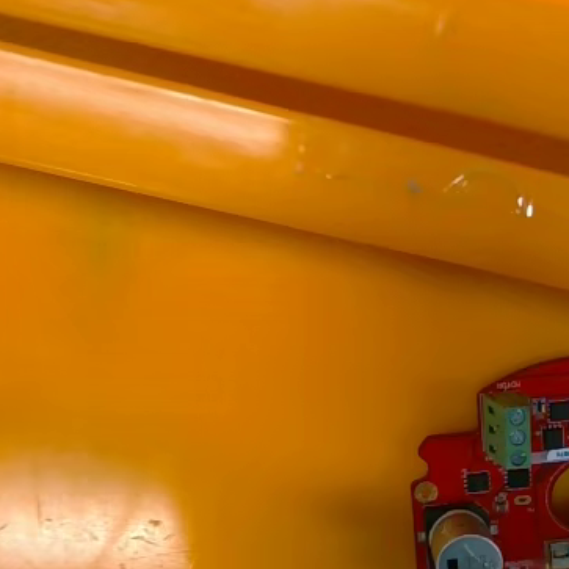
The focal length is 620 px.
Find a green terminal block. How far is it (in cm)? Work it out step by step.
Position in the image: (505, 425)
Opposite edges: (506, 394), (506, 467)
Apparent size = 467 - 394 = 73 px
True size ≈ 1.8 cm
Distance from the camera = focal length · true size / apparent size = 620 · 1.8 / 73 = 15.3 cm
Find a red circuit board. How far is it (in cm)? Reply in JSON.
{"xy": [524, 529], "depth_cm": 16.3}
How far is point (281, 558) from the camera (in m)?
0.18
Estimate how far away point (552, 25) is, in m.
0.08
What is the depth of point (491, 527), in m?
0.16
